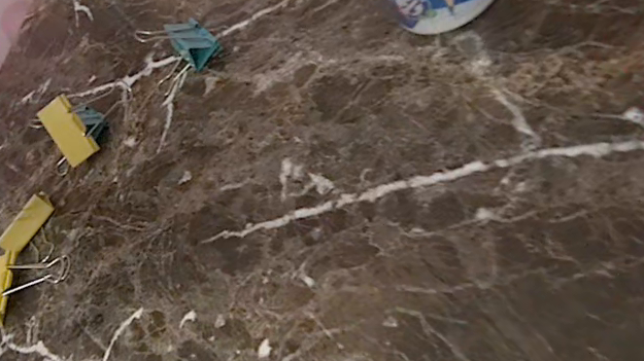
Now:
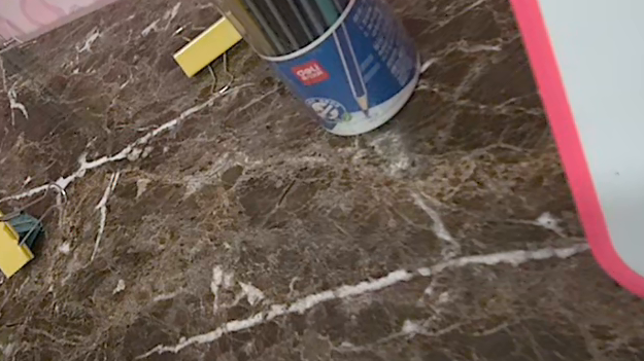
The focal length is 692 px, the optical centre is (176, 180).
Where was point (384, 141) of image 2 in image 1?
[466, 40]
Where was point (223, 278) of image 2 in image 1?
[292, 169]
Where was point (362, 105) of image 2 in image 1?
[448, 1]
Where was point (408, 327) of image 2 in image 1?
[481, 214]
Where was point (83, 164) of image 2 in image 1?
[150, 63]
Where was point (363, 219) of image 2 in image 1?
[440, 114]
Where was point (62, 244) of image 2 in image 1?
[127, 138]
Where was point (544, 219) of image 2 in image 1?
[631, 113]
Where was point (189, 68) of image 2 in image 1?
out of view
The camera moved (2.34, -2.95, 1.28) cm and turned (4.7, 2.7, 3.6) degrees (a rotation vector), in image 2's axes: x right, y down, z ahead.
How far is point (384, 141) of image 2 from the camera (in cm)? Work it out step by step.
Match in image 1: (466, 40)
Lens distortion: small, but non-square pixels can throw off triangulation
Estimated depth ≈ 37.4 cm
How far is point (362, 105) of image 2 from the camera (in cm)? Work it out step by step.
Match in image 1: (448, 1)
Lens distortion: small, but non-square pixels can throw off triangulation
Estimated depth ≈ 36.8 cm
